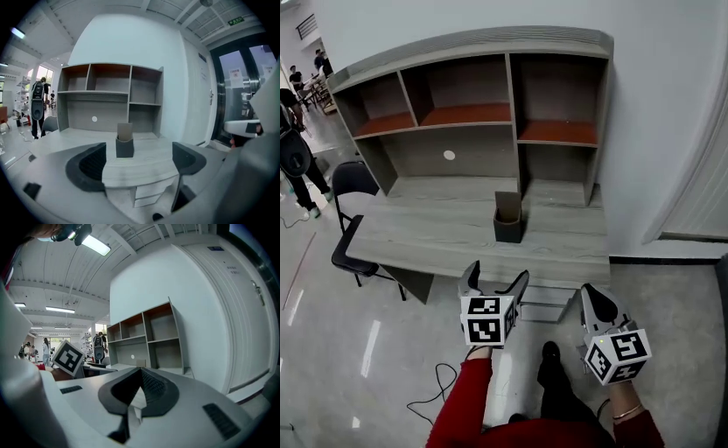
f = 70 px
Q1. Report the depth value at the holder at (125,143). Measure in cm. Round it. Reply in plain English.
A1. About 27cm.

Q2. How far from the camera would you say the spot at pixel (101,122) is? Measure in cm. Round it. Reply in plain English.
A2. Somewhere near 51cm.

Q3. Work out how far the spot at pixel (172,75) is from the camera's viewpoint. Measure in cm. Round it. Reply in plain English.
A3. Close to 63cm.

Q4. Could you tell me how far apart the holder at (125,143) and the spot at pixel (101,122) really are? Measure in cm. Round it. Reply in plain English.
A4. Roughly 36cm in a straight line.

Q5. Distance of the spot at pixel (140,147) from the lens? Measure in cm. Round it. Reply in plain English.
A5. Around 37cm.

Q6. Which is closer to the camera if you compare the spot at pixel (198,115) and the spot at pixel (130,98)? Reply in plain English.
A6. The spot at pixel (130,98) is the nearer one.

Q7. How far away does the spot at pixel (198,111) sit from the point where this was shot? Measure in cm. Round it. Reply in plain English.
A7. About 81cm.

